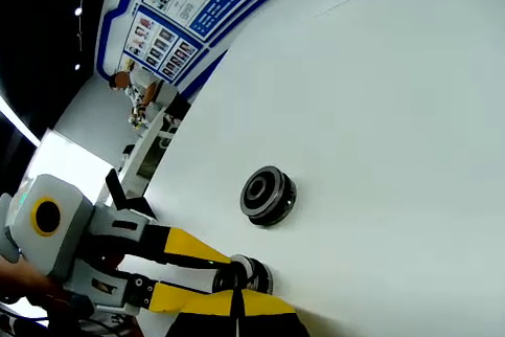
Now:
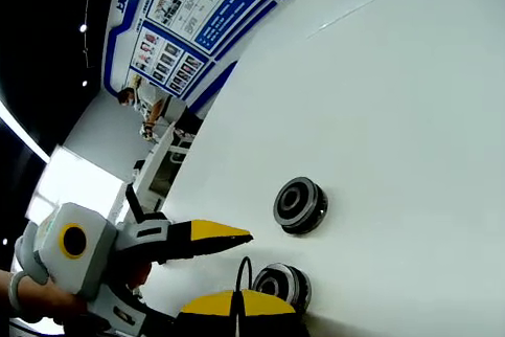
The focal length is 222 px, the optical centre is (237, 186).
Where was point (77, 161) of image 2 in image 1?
[67, 145]
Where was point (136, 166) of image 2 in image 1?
[125, 151]
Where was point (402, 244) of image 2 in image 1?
[369, 243]
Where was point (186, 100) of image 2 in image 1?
[178, 86]
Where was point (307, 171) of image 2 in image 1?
[280, 160]
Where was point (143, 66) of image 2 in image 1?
[137, 51]
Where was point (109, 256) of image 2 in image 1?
[82, 236]
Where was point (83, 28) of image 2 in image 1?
[78, 12]
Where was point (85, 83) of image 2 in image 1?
[77, 66]
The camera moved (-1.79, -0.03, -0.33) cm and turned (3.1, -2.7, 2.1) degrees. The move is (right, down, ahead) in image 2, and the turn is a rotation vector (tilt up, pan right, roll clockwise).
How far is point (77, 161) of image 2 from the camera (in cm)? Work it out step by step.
In image 1: (67, 145)
Lens distortion: too large to triangulate
Depth by eye ≈ 347.2 cm
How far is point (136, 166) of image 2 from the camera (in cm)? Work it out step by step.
In image 1: (125, 151)
Lens distortion: too large to triangulate
Depth by eye ≈ 309.4 cm
